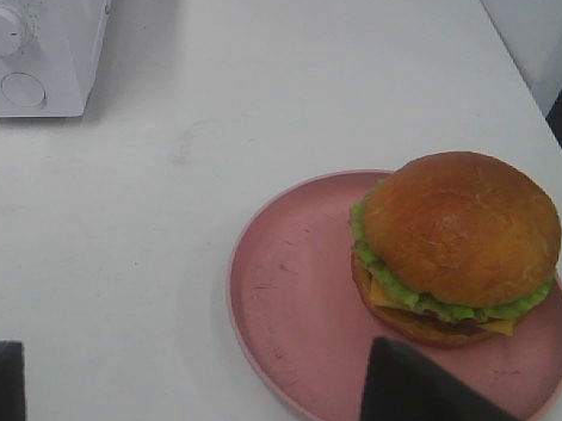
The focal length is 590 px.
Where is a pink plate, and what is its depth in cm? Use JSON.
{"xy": [289, 311], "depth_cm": 39.6}
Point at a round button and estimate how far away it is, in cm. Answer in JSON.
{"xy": [23, 91], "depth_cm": 49.7}
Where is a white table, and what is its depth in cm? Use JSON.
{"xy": [111, 276], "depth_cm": 42.8}
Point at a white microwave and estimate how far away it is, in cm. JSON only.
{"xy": [44, 37], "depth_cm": 45.7}
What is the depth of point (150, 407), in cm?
36.4
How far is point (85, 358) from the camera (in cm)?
38.7
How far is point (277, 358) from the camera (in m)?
0.374
